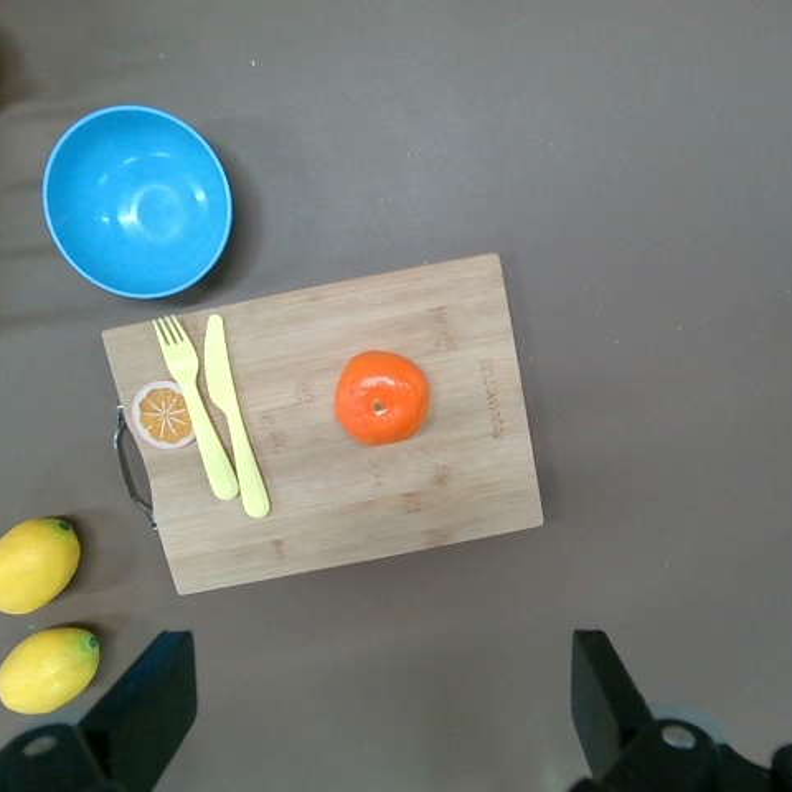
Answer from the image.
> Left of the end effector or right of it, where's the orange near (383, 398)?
left
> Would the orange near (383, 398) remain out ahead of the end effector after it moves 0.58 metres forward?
no
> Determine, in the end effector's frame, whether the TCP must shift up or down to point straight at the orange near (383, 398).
up
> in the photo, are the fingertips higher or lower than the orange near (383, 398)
lower
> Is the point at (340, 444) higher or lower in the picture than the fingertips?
higher
